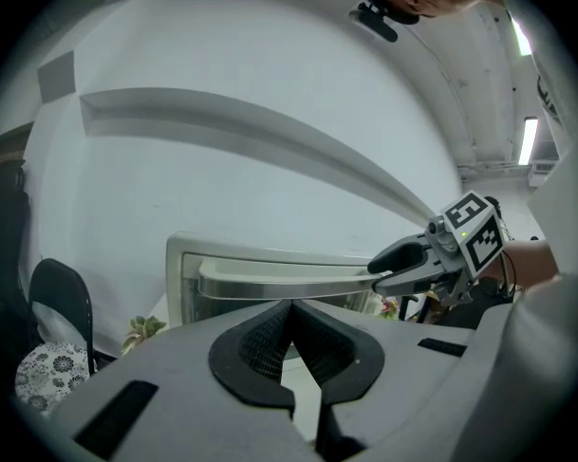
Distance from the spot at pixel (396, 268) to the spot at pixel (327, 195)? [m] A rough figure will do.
0.60
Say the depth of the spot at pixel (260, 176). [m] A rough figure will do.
0.61
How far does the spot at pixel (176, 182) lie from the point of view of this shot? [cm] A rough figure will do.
48
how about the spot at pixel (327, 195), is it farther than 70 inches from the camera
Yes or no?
No
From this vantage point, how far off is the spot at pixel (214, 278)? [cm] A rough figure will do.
12
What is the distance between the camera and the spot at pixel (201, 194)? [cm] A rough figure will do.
52
